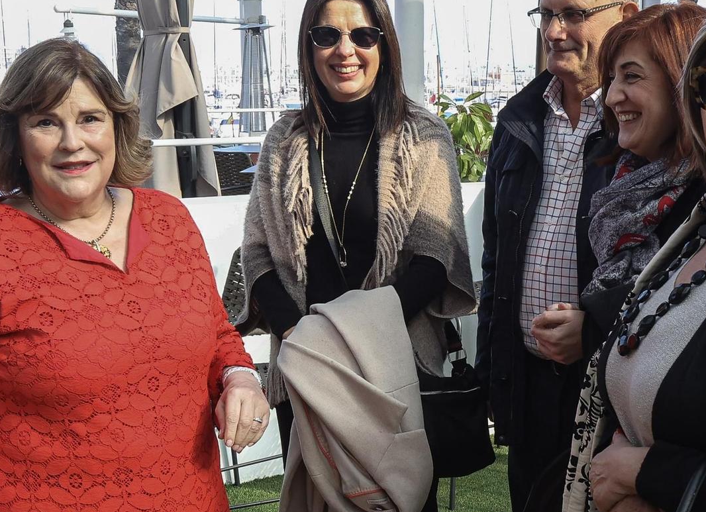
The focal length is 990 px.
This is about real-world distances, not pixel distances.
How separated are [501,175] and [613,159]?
363 millimetres

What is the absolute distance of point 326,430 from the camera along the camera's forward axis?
221 centimetres

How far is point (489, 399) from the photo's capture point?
261 cm

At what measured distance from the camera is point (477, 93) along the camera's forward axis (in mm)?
6542

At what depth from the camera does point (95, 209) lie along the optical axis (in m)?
1.93

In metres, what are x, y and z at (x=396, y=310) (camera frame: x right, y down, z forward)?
(0.10, 0.13, 2.30)

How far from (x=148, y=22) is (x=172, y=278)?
388 centimetres

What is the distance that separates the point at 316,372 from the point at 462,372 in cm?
40

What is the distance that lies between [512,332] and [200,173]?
12.2ft

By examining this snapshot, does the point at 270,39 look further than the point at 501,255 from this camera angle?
Yes

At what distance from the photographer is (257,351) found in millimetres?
4722

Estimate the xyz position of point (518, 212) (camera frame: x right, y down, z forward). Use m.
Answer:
(0.42, -0.11, 2.46)

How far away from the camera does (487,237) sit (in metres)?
2.72

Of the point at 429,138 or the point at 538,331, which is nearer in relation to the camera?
the point at 538,331

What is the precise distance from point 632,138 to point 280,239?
0.91 meters

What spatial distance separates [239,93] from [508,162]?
1094 cm

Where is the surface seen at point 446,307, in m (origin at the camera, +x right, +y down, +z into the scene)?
(0.24, 0.13, 2.51)

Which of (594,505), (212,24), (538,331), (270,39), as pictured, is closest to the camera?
(594,505)

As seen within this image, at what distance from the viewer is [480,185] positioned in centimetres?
547

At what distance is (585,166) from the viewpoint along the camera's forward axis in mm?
2345

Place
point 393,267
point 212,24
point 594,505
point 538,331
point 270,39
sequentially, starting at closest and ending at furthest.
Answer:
point 594,505 → point 538,331 → point 393,267 → point 212,24 → point 270,39

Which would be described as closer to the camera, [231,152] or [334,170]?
[334,170]

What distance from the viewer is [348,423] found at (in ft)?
7.18
